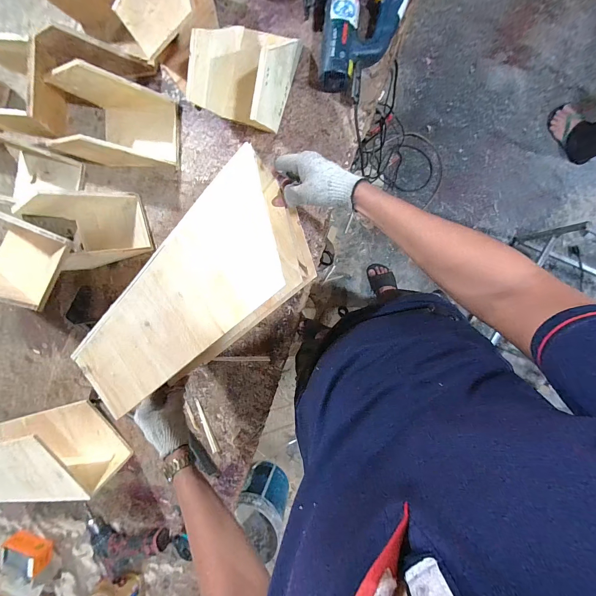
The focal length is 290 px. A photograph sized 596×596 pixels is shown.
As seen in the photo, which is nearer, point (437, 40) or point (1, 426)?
point (1, 426)

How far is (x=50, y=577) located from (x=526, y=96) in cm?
226.9

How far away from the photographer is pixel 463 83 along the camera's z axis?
117.7cm

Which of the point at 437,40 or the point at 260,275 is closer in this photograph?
the point at 260,275

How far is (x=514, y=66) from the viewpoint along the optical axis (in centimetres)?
112.6

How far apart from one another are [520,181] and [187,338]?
142.1 cm

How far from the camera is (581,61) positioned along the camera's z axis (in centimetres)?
110.2

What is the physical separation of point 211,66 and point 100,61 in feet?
0.820

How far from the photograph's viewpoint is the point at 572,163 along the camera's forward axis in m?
1.140

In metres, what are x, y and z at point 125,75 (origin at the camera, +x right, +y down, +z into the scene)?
(-0.367, -0.475, 0.610)

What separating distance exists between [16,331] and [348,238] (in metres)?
1.169

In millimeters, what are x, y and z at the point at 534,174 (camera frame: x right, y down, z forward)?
(959, -499, 1160)

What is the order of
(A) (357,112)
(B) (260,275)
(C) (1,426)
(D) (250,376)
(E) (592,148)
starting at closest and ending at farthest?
(B) (260,275) → (A) (357,112) → (D) (250,376) → (C) (1,426) → (E) (592,148)

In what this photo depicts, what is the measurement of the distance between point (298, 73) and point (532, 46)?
1.177 meters

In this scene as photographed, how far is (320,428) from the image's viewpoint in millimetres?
342

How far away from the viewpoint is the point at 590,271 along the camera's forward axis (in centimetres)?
111.2

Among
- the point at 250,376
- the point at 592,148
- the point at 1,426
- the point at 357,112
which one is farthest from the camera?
the point at 592,148

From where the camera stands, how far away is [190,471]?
470 mm

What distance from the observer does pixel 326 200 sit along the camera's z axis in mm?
434

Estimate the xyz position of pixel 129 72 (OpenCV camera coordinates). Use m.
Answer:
(-0.359, -0.480, 0.610)

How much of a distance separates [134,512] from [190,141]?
93.1cm

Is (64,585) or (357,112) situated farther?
(64,585)

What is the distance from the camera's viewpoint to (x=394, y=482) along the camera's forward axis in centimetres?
22.2
